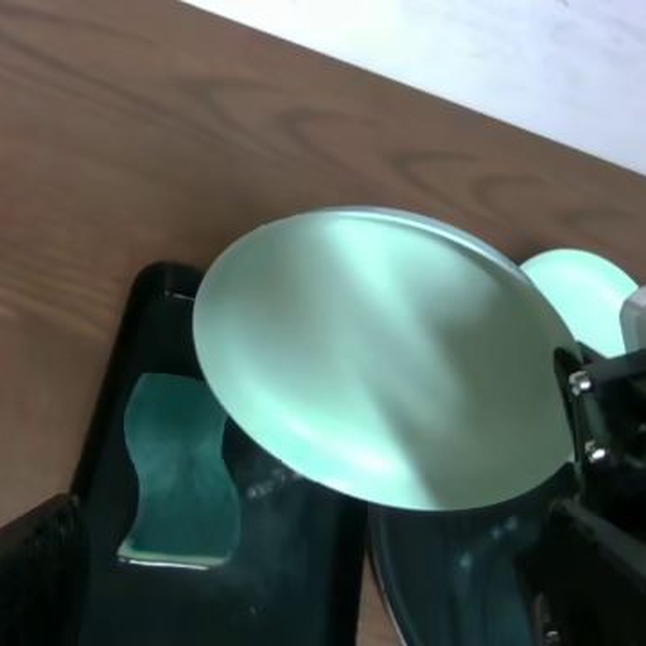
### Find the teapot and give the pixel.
This photo doesn't show any teapot.

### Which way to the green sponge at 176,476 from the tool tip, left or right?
Hmm, left.

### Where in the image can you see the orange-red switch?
I can't answer that: there isn't an orange-red switch in the photo.

